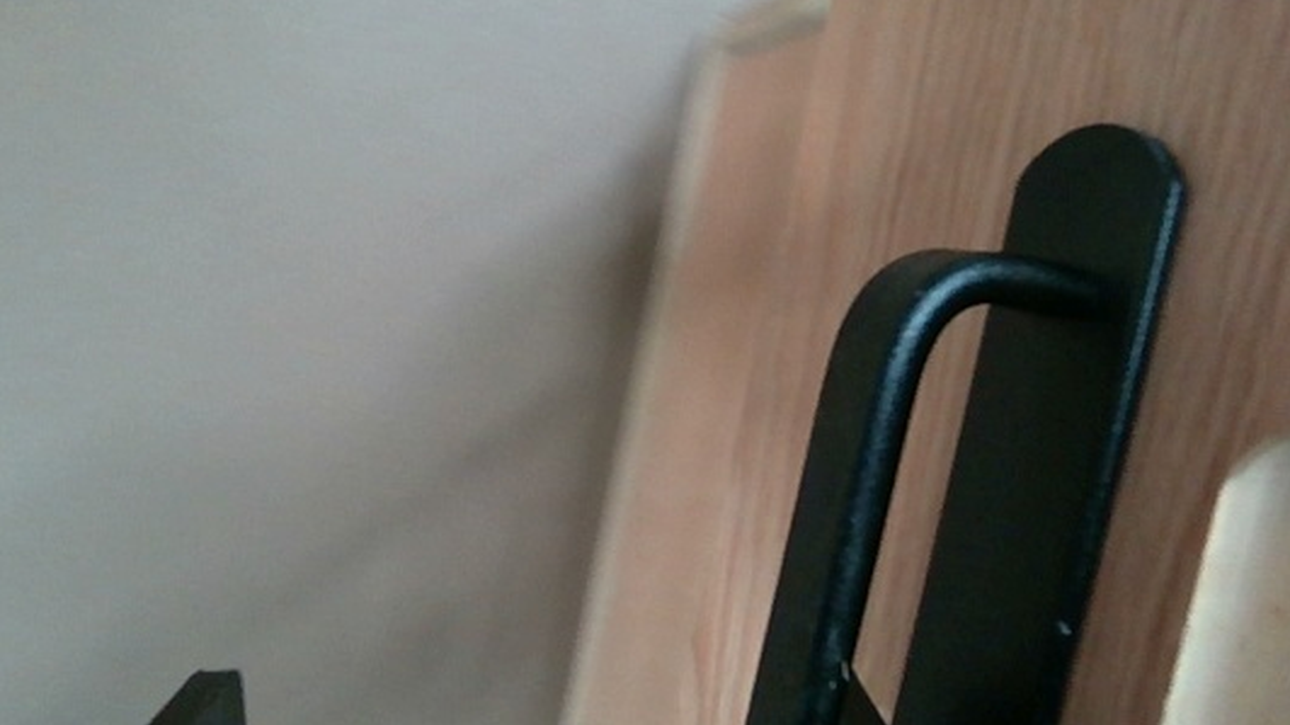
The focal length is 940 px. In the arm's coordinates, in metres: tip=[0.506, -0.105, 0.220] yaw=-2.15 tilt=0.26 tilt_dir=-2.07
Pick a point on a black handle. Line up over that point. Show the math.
Black handle: at (869, 541)
Spot straight below the gripper: (410, 398)
Error right in the picture ~ 0.039 m
Error up in the picture ~ 0.030 m (measured in the arm's xy plane; from this camera angle, the point appears below the landing spot)
Picture right, in the arm's axes = (cos(yaw), sin(yaw)) = (cos(-2.15), sin(-2.15)) = (-0.547, -0.837)
Picture up, in the arm's axes = (-sin(yaw), cos(yaw)) = (0.837, -0.547)
Move = error right * picture right + error up * picture up = 0.039 * (-0.547, -0.837) + 0.030 * (0.837, -0.547) = (0.004, -0.049) m
Target = tip + move = (0.506, -0.105) + (0.004, -0.049) = (0.510, -0.154) m
Distance to move = sqrt(0.004**2 + (-0.049)**2) = 0.049 m
Lined up already (within 0.02 m)? 0.049 >= 0.02, so no
